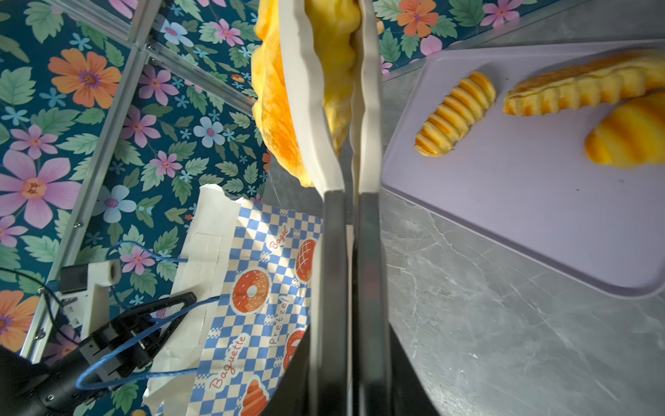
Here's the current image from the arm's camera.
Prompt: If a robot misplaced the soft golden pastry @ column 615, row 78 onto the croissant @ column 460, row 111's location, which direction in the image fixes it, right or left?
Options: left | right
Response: right

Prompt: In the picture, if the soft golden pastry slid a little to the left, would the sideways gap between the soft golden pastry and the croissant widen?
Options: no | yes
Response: no

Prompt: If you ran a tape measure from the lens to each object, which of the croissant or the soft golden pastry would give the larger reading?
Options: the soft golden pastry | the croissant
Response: the croissant

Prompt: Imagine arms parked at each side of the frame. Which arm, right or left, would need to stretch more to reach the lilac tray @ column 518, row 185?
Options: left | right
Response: left

